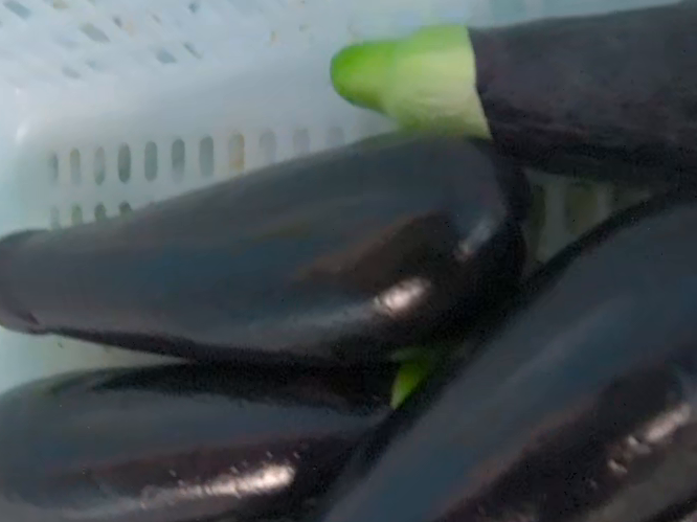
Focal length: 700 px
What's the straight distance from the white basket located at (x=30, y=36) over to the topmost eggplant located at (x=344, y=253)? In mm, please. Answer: 108 mm
